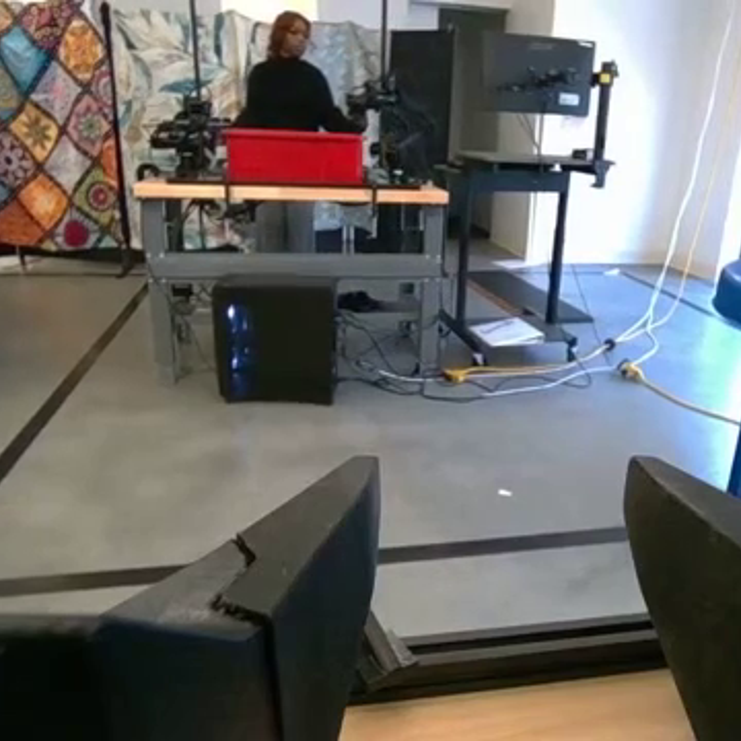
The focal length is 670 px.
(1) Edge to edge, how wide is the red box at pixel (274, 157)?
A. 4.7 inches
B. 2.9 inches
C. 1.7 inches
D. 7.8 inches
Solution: D. 7.8 inches
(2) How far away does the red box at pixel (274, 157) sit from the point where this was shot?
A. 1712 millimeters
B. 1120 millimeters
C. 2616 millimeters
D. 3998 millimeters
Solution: C. 2616 millimeters
